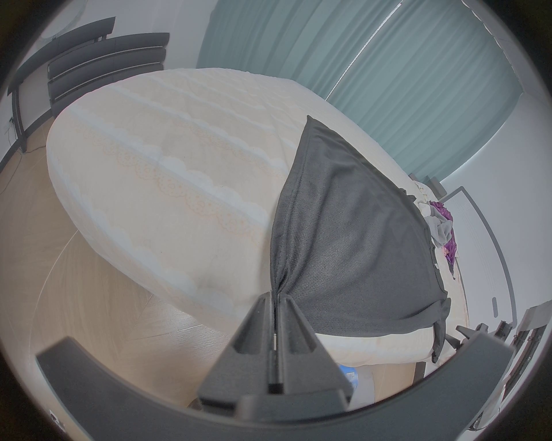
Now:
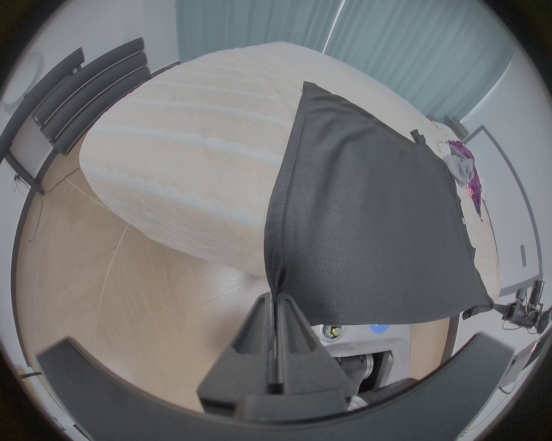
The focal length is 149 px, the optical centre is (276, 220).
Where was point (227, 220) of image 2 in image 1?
[161, 283]
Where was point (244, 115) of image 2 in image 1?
[225, 138]
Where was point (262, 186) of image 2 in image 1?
[217, 247]
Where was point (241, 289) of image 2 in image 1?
[189, 332]
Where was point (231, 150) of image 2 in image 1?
[190, 182]
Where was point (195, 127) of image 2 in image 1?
[158, 138]
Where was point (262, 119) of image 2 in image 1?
[245, 149]
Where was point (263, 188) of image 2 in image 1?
[219, 249]
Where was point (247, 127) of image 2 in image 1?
[222, 154]
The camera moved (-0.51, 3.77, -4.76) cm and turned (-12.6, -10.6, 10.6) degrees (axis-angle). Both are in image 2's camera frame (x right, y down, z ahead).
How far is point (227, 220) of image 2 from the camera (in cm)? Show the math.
In image 1: (161, 283)
Lens distortion: too large to triangulate
Depth by eye ≈ 16.0 cm
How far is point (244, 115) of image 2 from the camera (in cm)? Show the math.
In image 1: (225, 138)
Lens distortion: too large to triangulate
Depth by eye ≈ 19.1 cm
